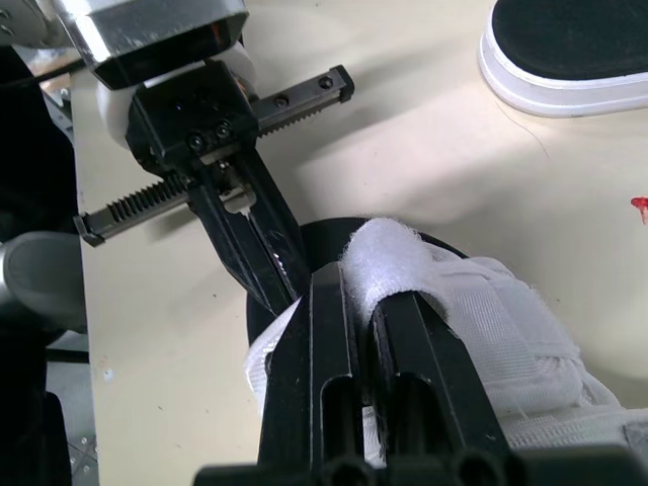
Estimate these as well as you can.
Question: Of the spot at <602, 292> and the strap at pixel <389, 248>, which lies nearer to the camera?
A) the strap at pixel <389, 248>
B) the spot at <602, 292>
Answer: A

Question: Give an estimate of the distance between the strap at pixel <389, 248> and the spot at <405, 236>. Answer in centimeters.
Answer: 0.9 cm

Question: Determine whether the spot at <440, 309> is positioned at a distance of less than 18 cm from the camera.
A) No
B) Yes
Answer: B

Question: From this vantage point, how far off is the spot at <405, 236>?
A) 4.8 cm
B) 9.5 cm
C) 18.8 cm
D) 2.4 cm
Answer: B

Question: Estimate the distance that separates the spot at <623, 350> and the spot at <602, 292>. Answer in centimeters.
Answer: 2.3 cm

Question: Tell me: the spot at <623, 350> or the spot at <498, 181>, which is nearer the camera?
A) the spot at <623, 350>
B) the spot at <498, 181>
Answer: A

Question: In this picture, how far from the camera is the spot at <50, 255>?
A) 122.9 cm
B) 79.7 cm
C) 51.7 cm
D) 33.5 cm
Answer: D

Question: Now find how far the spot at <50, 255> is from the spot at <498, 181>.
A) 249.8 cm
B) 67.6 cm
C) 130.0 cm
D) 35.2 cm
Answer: D

